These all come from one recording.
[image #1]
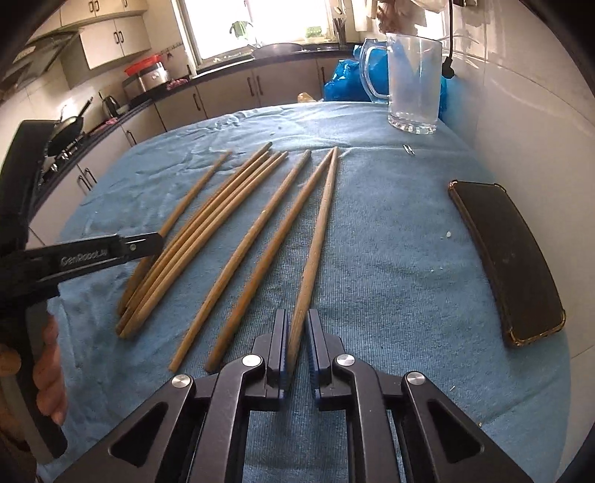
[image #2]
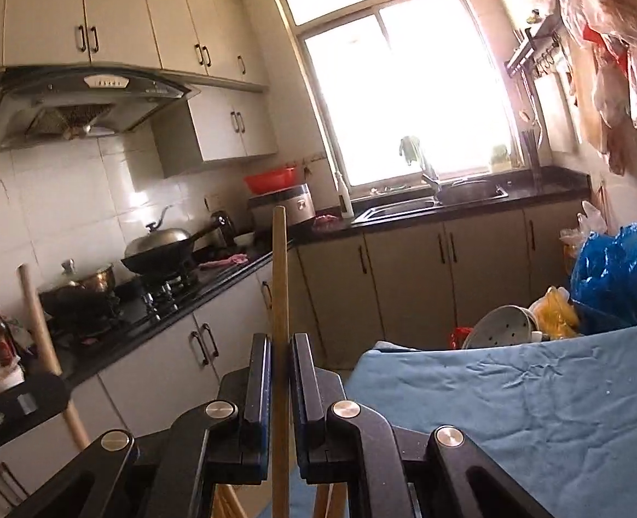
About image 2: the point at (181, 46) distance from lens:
1.272 m.
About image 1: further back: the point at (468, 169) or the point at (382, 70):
The point at (382, 70).
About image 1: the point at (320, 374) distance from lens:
0.075 m.
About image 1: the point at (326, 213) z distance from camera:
0.175 m.
